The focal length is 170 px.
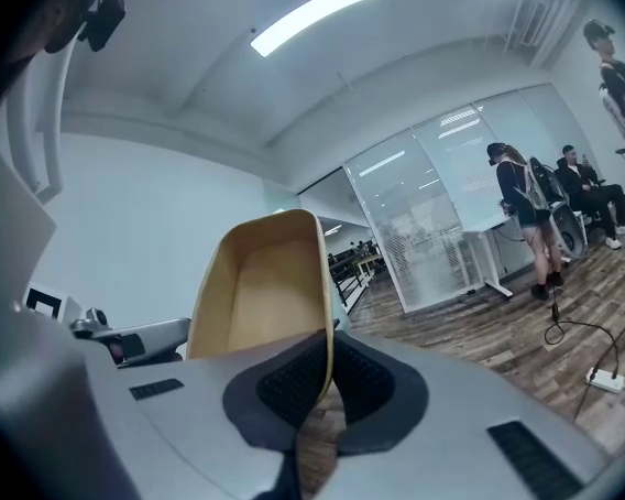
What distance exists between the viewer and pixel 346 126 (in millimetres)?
2487

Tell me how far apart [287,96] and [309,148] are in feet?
3.230

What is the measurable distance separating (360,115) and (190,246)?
3122 millimetres

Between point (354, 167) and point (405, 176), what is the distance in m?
0.815

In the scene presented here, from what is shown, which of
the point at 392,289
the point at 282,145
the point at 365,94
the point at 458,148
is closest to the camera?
the point at 458,148

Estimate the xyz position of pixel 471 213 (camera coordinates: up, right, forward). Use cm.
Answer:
(51.7, 221.8, 173.6)

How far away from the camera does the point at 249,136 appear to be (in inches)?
106.00

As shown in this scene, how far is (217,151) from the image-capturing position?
6.977 feet

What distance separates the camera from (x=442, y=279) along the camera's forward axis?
2.002m

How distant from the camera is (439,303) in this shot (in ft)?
6.628

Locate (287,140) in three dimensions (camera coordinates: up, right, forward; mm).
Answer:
(2207, -537, 3040)

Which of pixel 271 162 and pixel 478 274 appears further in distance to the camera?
pixel 271 162

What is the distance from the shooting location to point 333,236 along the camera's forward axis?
6.129m

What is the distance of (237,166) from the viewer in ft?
7.855

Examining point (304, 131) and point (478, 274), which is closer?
point (478, 274)

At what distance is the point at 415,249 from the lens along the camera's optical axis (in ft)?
7.120

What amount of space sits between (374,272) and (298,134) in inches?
229.78

